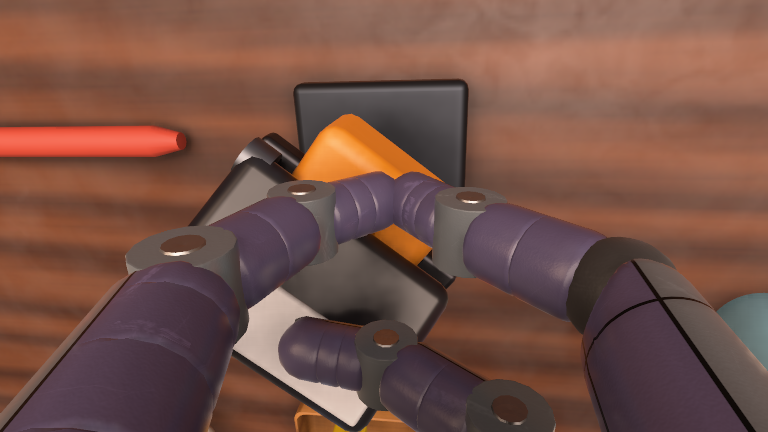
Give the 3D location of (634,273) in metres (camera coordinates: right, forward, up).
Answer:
(0.044, 0.076, -0.010)

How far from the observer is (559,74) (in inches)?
10.30

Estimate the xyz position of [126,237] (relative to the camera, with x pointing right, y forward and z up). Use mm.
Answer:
(-209, 350, -17)

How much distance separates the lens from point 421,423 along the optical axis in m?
0.11

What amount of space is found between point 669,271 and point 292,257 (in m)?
0.08

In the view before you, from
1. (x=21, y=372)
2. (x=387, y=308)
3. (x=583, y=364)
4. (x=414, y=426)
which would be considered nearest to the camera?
(x=583, y=364)

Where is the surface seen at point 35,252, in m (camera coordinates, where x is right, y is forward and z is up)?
(-0.298, 0.369, -0.031)

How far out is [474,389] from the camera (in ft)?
0.36

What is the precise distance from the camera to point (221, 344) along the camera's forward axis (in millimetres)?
72

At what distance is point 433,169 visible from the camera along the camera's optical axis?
0.905 ft

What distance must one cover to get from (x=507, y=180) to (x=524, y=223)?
0.651ft

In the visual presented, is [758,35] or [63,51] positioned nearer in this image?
[758,35]

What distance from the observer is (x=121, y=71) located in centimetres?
29.8

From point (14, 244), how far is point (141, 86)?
0.20 metres

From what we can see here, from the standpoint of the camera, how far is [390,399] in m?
0.12

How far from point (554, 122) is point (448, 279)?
13.7cm

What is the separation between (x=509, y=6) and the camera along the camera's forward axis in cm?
25.2

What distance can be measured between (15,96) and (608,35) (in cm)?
40.6

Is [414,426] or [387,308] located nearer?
[414,426]

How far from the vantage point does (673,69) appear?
25.2 cm

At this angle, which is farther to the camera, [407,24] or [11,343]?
[11,343]

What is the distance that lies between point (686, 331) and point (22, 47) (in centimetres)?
40.4

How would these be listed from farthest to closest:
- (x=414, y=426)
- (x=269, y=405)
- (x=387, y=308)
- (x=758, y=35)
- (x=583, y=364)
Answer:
(x=269, y=405) → (x=758, y=35) → (x=387, y=308) → (x=414, y=426) → (x=583, y=364)
